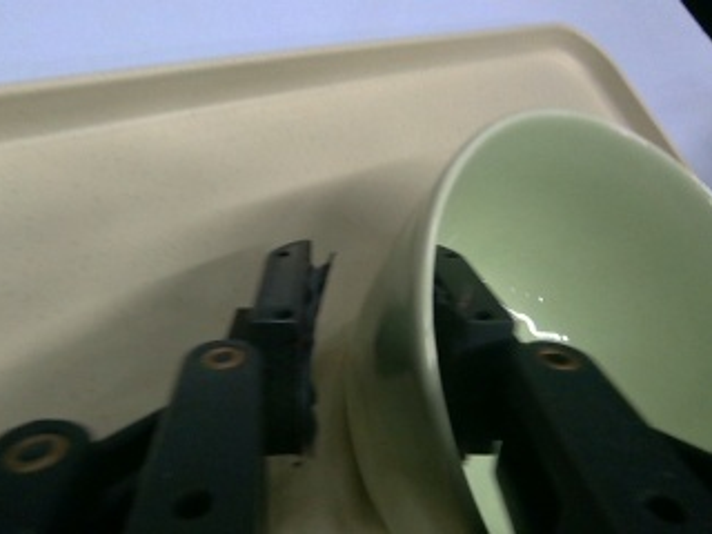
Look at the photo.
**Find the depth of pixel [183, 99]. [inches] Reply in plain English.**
Somewhere near 5.4in.

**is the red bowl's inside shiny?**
The bowl is pale green, not red, and its inside does look shiny.

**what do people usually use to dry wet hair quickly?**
a hair dryer

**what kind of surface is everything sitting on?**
A beige tray with a raised edge, on a pale bluish surface.

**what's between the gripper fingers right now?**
the rim of a bowl

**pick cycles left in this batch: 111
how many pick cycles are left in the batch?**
111 pick cycles

